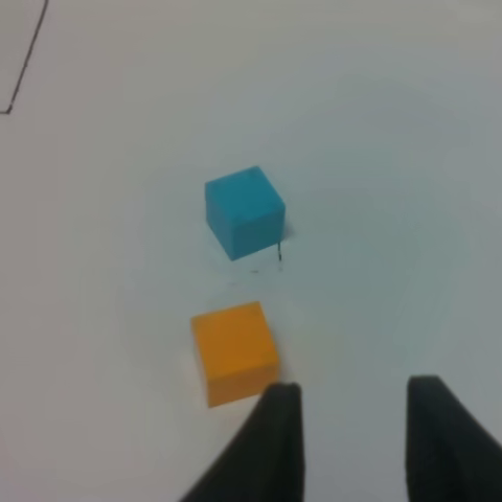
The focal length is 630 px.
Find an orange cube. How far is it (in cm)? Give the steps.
Pixel: (235, 349)
Edges: (226, 308), (247, 397)
Size in the image = √((247 − 226)² + (397 − 308)²) = 91 px
Actual size ≈ 5.3 cm
Distance from the camera = focal length × actual size / size in the image = 630 × 5.3 / 91 = 36.7 cm
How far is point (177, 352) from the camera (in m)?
0.388
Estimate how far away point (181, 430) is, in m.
0.358
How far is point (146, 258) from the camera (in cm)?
42.8
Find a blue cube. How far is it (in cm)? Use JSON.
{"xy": [244, 210], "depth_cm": 41.1}
